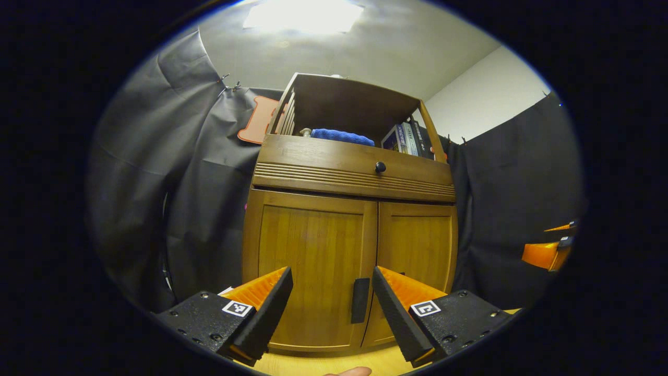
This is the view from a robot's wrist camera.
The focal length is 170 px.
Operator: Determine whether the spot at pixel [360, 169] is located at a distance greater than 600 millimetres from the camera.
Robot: nope
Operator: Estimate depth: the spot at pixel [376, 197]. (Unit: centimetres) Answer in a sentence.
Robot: From where the picture was taken, the spot at pixel [376, 197] is about 35.1 centimetres away.
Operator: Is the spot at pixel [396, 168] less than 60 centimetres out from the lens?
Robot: yep
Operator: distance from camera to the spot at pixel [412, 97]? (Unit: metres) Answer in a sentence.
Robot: In this image, the depth of the spot at pixel [412, 97] is roughly 0.544 metres.
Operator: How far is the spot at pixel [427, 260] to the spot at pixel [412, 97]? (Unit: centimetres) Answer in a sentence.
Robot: Going straight from the spot at pixel [427, 260] to the spot at pixel [412, 97] covers 68.5 centimetres.
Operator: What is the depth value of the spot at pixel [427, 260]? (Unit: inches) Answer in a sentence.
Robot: In camera coordinates, the spot at pixel [427, 260] has a depth of 12.8 inches.
